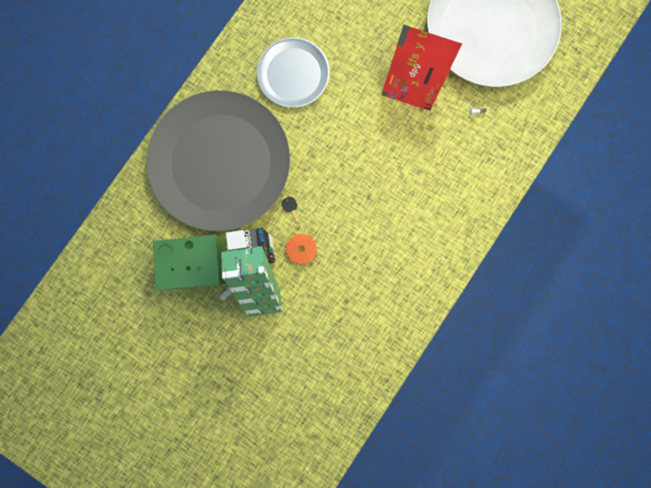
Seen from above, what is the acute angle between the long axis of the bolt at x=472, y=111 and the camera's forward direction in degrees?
84°.
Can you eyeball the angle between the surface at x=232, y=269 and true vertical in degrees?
68°.
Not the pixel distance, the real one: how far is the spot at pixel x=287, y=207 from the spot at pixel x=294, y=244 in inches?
2.8 inches.
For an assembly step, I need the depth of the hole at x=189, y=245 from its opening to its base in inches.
0.4 inches.
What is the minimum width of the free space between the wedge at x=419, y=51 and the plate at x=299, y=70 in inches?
4.0 inches.
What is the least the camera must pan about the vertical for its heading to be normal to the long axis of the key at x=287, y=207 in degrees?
64°.
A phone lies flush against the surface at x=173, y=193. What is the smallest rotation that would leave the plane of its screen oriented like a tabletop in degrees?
27°.
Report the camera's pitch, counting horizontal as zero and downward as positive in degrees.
85°.
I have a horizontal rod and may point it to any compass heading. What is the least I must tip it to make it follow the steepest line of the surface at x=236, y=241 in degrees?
0°.
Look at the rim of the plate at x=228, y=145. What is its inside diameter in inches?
10.1 inches.
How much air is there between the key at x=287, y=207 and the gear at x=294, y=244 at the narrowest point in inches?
0.8 inches.
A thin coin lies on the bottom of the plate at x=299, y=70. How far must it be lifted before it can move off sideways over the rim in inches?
0.3 inches.
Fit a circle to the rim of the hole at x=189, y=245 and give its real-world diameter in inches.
0.6 inches.
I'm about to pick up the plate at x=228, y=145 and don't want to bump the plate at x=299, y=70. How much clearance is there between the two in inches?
0.9 inches.
